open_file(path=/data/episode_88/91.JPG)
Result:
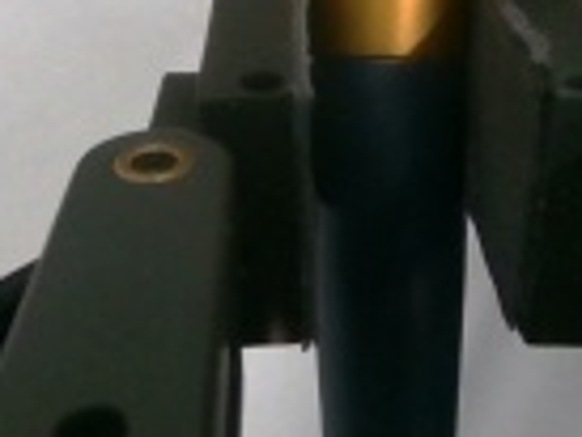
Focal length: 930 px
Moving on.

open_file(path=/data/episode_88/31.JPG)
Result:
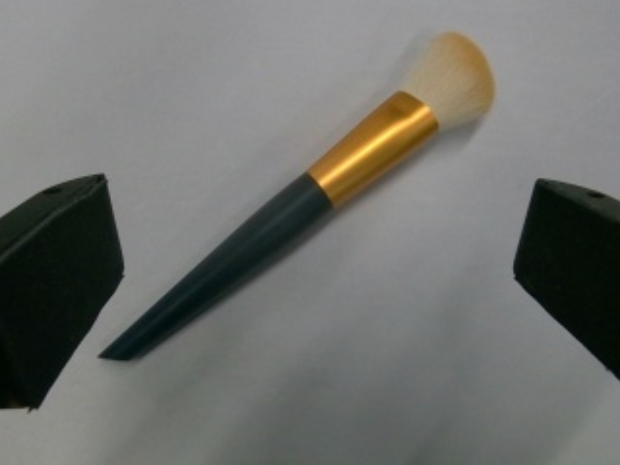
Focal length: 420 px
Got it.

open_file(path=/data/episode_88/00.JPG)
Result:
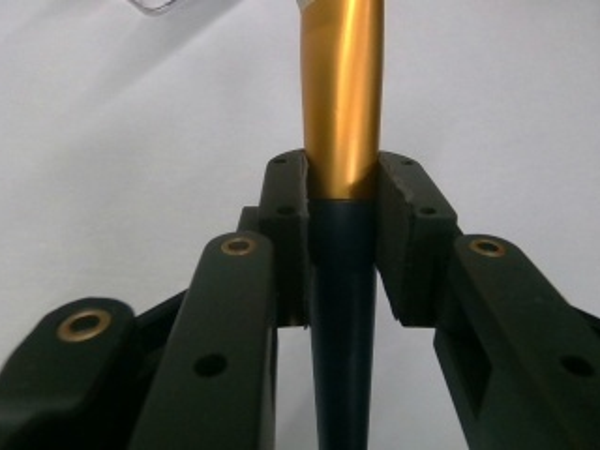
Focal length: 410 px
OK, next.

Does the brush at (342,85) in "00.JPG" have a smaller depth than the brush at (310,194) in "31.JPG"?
yes
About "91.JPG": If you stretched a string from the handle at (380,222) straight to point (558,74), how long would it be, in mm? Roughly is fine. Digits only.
26
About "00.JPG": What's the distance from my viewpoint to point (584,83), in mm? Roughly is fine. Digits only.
245
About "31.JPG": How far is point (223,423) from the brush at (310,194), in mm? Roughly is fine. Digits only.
89
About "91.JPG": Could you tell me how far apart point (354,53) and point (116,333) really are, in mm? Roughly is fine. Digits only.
41
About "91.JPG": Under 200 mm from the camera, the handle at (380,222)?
yes
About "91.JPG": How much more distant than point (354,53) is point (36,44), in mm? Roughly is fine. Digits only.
154
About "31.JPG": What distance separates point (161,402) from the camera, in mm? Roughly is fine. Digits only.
151
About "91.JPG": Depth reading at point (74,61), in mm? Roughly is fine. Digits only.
240
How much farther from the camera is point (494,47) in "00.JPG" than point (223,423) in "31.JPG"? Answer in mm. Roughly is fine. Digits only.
98
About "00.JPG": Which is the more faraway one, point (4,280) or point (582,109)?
point (582,109)
